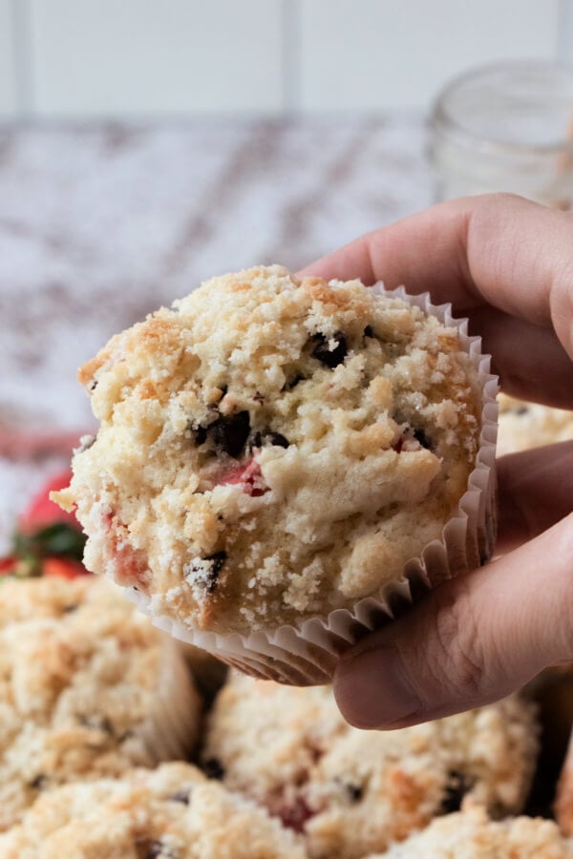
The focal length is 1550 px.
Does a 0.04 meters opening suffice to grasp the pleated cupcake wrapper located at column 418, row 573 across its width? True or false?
false
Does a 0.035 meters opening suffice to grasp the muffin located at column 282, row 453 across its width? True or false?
false
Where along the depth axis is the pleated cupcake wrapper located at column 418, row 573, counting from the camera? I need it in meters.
0.258
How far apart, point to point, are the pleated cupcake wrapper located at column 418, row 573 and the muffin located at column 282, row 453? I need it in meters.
0.031
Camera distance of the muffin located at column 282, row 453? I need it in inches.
9.8
